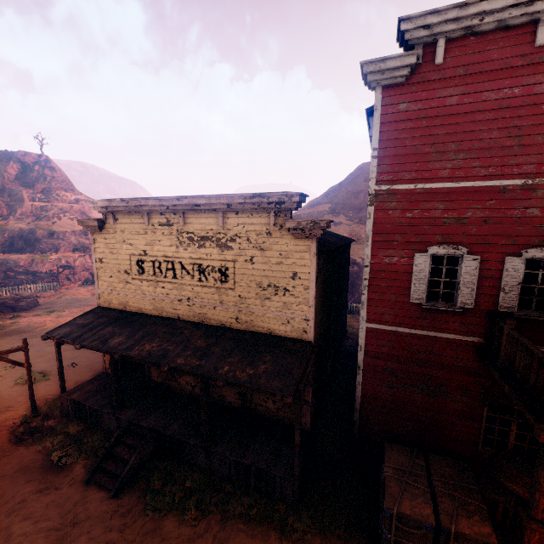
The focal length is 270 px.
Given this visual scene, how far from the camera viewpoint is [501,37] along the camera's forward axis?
6.19 m

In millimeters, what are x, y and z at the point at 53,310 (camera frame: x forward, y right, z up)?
(24922, -20054, -3544)

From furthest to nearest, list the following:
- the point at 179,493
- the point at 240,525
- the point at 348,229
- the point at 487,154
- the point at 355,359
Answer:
the point at 348,229, the point at 355,359, the point at 179,493, the point at 240,525, the point at 487,154

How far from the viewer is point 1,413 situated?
37.8ft

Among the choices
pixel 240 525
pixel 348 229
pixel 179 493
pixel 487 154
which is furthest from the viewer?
pixel 348 229

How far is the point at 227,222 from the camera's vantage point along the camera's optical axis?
9.38 metres

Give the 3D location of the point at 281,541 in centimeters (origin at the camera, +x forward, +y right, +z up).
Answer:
(697, 25, -689)

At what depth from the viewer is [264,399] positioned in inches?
389

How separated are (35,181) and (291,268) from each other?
61.7m

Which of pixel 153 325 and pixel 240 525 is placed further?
pixel 153 325

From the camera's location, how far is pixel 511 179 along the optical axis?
6484 mm

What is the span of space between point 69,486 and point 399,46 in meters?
15.9

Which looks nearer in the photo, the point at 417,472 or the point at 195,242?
the point at 417,472

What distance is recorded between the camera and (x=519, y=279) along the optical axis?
262 inches

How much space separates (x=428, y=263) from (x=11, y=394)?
60.3 feet

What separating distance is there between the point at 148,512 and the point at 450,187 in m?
12.0

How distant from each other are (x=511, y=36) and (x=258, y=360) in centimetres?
1004

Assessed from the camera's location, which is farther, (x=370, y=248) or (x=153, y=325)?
(x=153, y=325)

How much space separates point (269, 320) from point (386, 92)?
24.4 feet

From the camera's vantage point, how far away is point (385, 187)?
750 centimetres

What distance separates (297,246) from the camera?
8578 mm

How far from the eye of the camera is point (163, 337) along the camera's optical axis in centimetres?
970

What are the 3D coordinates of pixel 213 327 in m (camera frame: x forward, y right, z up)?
(10.06, -2.15, -2.06)
